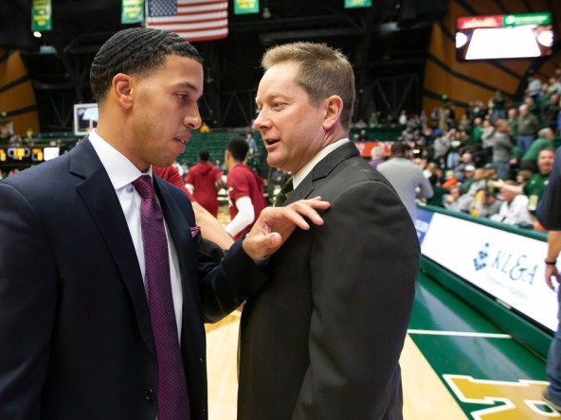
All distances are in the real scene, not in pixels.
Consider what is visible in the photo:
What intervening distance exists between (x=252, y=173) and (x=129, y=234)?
3.51 m

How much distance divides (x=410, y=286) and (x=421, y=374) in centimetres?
262

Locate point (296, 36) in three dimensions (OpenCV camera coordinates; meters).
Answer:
(0.73, -8.10, 20.54)

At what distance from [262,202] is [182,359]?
12.1 feet

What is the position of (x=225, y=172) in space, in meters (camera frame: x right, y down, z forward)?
(-2.17, -1.46, 17.20)

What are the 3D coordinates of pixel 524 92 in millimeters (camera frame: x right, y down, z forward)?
(9297, -4497, 16857)

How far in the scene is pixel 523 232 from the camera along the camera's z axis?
3907mm

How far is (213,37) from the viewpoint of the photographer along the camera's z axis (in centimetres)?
937

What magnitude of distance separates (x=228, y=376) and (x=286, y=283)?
2.41 meters

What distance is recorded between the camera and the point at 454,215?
18.8 ft

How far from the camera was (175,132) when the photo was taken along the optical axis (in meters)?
1.13

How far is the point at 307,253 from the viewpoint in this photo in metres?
1.08

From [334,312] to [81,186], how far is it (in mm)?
652

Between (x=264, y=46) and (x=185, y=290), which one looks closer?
(x=185, y=290)

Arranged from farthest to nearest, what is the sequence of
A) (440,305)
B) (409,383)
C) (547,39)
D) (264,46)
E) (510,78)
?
1. (264,46)
2. (510,78)
3. (547,39)
4. (440,305)
5. (409,383)

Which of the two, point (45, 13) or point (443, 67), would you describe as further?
point (443, 67)

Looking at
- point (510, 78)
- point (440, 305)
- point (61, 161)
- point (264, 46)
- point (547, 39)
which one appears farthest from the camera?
point (264, 46)

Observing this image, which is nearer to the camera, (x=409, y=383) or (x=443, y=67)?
(x=409, y=383)

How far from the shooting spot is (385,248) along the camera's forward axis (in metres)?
0.96

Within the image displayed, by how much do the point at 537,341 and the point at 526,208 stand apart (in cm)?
231

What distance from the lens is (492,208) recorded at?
6109mm

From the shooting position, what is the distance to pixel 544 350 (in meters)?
3.47

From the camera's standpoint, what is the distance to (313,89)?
1177 mm
